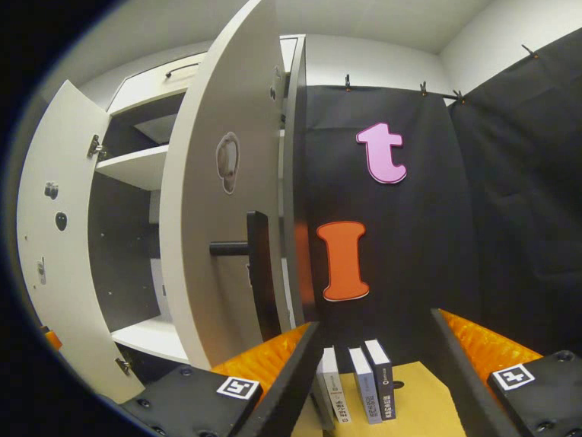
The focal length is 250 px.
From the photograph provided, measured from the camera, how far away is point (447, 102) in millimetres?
931

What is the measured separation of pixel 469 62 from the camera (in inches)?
39.01

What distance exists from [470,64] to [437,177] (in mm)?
1171

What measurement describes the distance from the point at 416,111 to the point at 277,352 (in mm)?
1157

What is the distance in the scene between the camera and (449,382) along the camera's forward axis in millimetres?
70

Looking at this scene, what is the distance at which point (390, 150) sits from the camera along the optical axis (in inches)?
34.31

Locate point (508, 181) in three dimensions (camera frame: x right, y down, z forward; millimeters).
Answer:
(788, -162, 622)

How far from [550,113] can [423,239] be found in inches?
29.40

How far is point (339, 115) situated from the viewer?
0.928 meters

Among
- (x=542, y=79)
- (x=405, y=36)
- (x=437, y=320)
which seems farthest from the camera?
(x=405, y=36)

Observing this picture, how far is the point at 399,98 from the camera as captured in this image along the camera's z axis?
926mm

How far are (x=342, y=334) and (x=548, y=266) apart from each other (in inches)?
31.06

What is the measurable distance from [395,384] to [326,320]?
0.382 meters

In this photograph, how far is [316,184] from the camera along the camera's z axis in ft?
2.856

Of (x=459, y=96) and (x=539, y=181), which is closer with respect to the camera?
(x=539, y=181)

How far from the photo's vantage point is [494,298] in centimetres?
65.0

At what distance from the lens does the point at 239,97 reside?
0.660 ft

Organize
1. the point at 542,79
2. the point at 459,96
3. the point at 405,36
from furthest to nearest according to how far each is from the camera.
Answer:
the point at 405,36 → the point at 459,96 → the point at 542,79

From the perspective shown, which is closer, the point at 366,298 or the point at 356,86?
the point at 366,298

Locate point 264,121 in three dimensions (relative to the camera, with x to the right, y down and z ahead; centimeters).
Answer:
(-4.3, -14.6, 30.7)

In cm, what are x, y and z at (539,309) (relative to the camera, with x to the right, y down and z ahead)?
(81.1, 38.2, 44.7)

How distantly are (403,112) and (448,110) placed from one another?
27.3 cm
